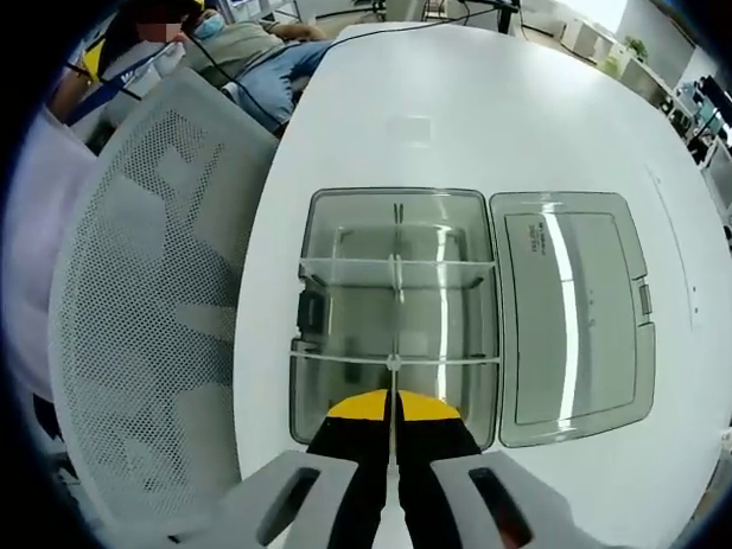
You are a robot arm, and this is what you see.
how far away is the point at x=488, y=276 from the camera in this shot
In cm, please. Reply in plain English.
The estimated depth of the point at x=488, y=276 from the camera is 14.1 cm.
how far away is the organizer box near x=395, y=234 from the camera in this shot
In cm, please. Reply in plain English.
The estimated depth of the organizer box near x=395, y=234 from the camera is 19.5 cm.
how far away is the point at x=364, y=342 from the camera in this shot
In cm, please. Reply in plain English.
The estimated depth of the point at x=364, y=342 from the camera is 17.5 cm.
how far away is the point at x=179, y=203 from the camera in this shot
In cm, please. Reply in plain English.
The estimated depth of the point at x=179, y=203 from the camera is 19.2 cm.
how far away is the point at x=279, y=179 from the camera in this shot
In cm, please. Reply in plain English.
The estimated depth of the point at x=279, y=179 from the camera is 23.4 cm.
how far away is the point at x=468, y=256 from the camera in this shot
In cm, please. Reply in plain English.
The estimated depth of the point at x=468, y=256 from the camera is 17.6 cm.
